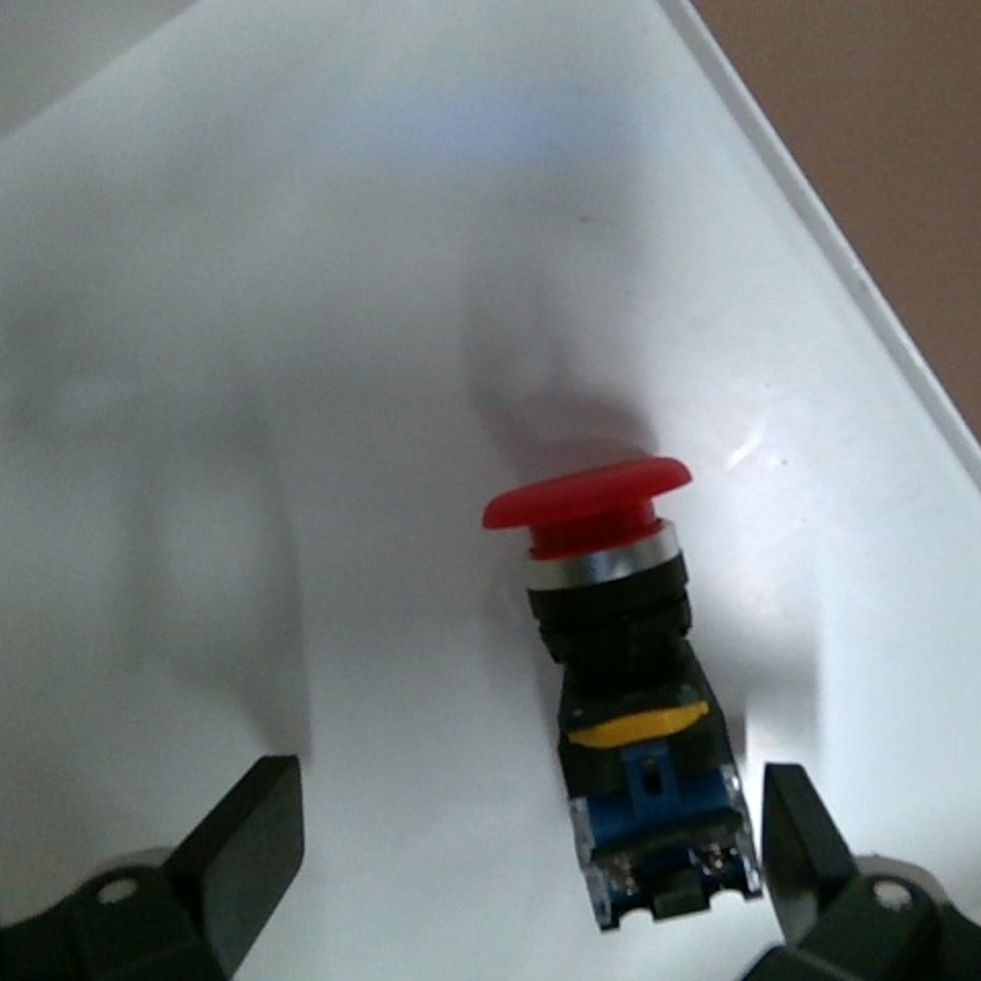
With respect to the fingers, the red-capped button @ (597, 509) is located on the right.
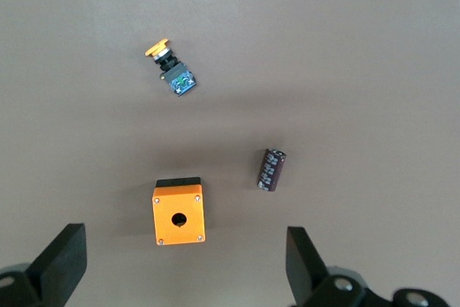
With respect to the fingers, the orange box @ (177, 197) is located on the left.
